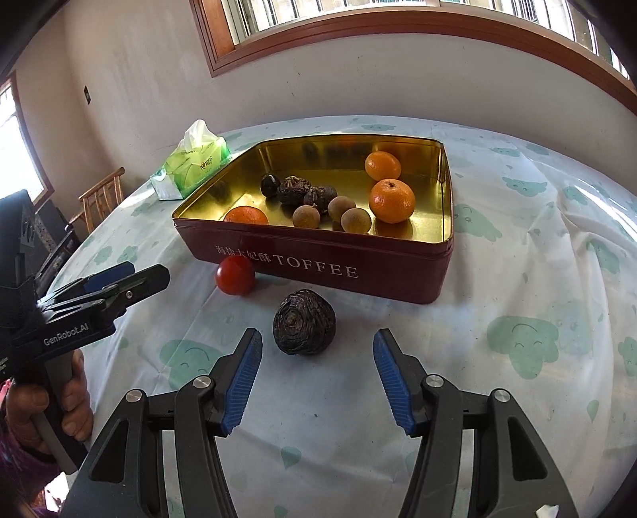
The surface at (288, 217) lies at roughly 24.2 cm from the camera.
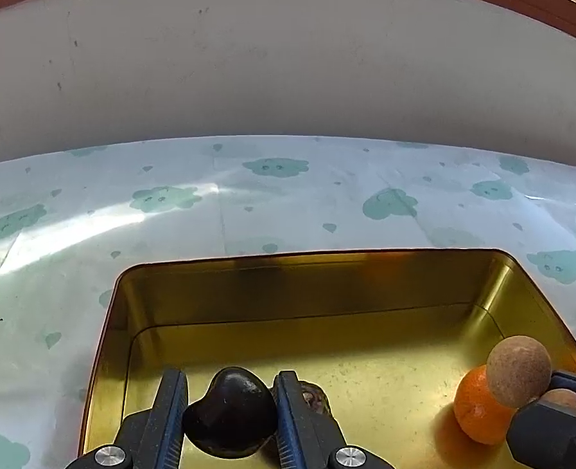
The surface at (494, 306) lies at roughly 23.9 cm from the camera.
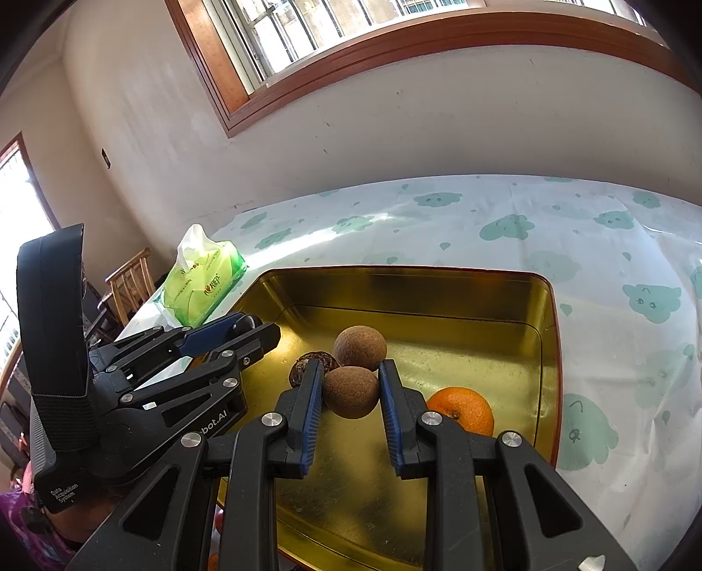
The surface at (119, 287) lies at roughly 101.2 cm from the camera.
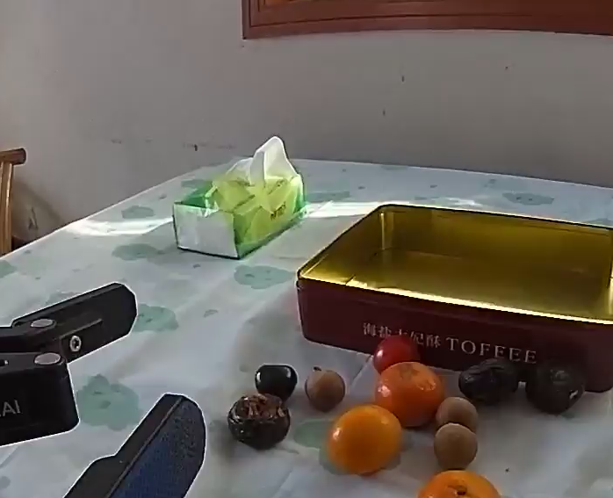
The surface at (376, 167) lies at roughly 81.9 cm from the camera.
